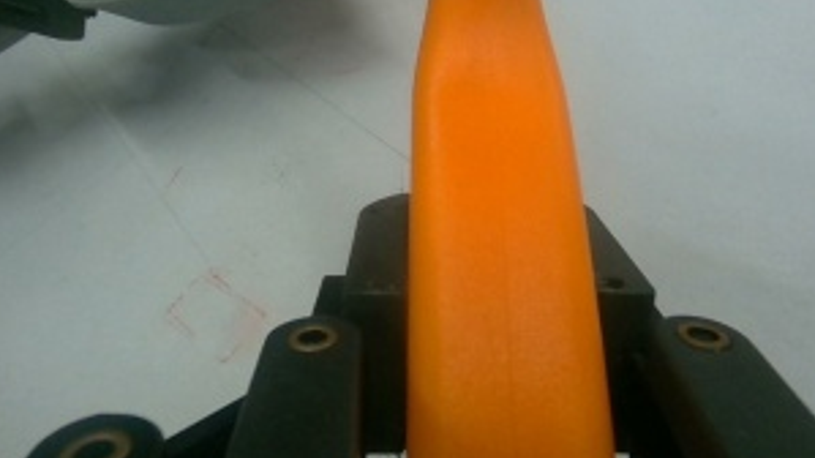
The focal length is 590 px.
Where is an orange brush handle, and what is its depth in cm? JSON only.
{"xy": [511, 421], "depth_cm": 6.7}
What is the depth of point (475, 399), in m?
0.068
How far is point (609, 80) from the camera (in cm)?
24.9
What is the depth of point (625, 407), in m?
0.078
